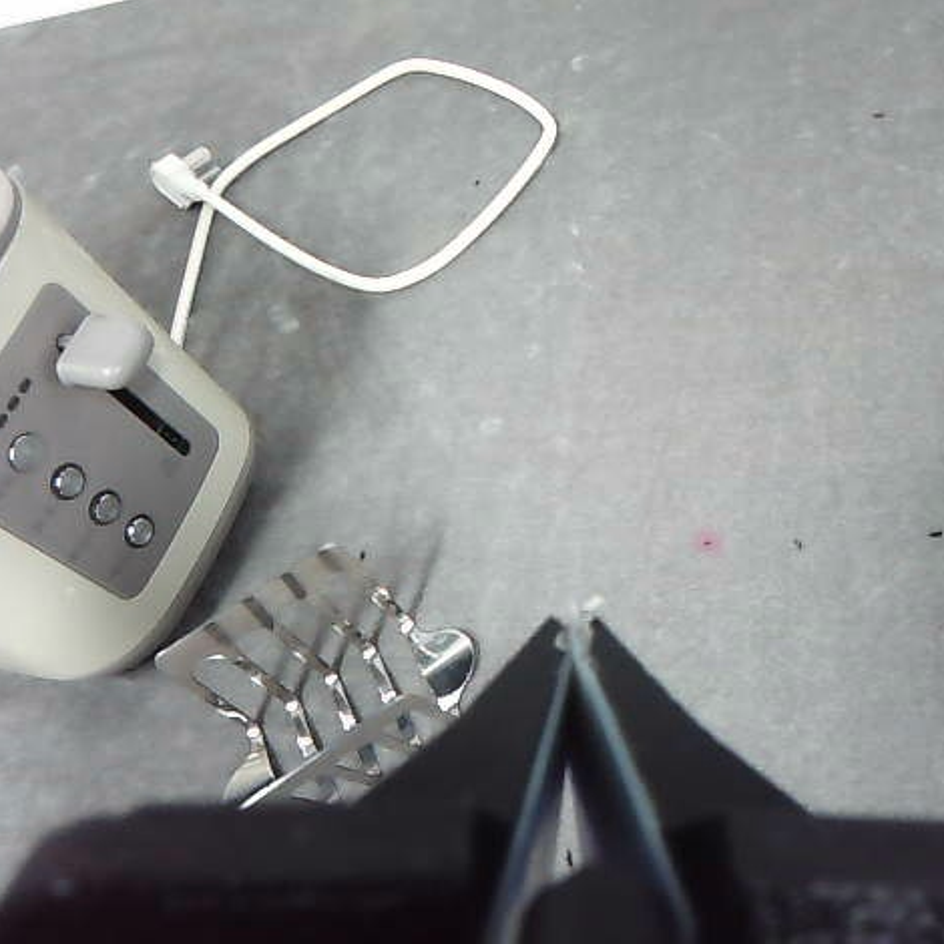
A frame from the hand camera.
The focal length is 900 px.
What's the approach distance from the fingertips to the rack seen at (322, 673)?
Roughly 8.3 inches.
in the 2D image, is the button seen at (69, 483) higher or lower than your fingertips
In the 2D image, the button seen at (69, 483) appears higher than the fingertips.
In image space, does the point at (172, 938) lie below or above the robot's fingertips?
The point at (172, 938) appears below the robot's fingertips in the image.
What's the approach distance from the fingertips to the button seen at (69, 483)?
Roughly 7.6 inches.
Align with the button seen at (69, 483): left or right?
It's left for the button seen at (69, 483).
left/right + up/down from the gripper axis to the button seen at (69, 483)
It's 7.5 inches to the left and 2.2 inches down.
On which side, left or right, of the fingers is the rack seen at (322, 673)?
Going by the photo, left.
